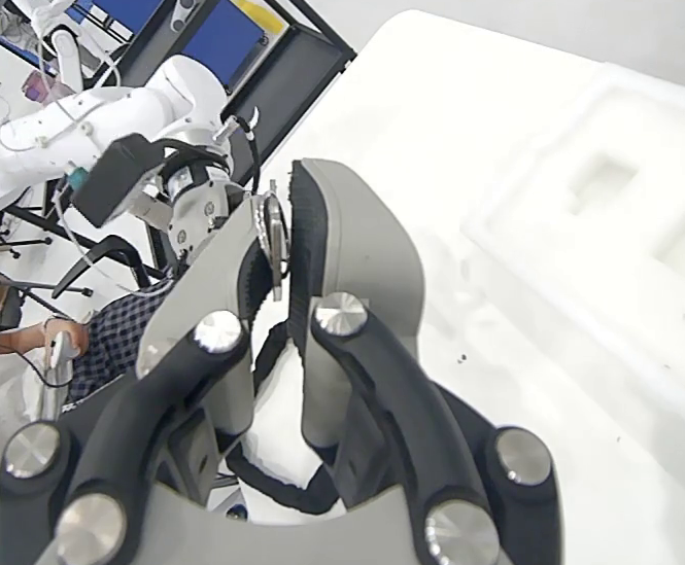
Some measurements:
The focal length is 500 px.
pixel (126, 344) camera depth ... 0.958 m.
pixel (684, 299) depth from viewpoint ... 0.365 m.
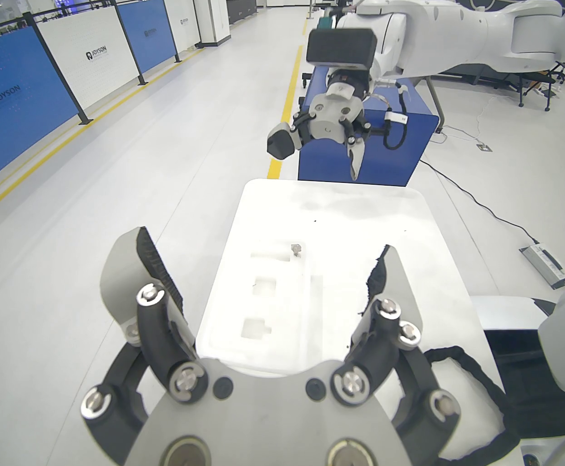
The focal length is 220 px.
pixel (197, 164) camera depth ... 1.886 m.
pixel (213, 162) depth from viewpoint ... 1.903 m.
